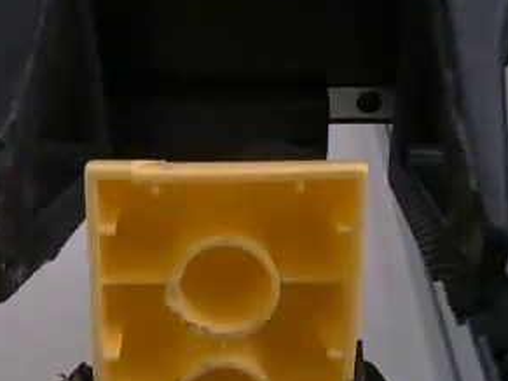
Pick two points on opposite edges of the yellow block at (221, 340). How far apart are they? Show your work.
Actual size ≈ 3.0 cm
Endpoints: (95, 340), (355, 340)
Apparent size = 355 - 95 = 260 px
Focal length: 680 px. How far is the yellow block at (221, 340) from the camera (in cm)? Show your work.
Depth = focal length · actual size / apparent size = 680 · 3.0 / 260 = 7.8 cm
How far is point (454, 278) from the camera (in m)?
0.091
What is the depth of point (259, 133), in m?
0.164
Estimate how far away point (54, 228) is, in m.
0.119
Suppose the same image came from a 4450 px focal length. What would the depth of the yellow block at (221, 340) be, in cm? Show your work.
Depth = focal length · actual size / apparent size = 4450 · 3.0 / 260 = 51.3 cm
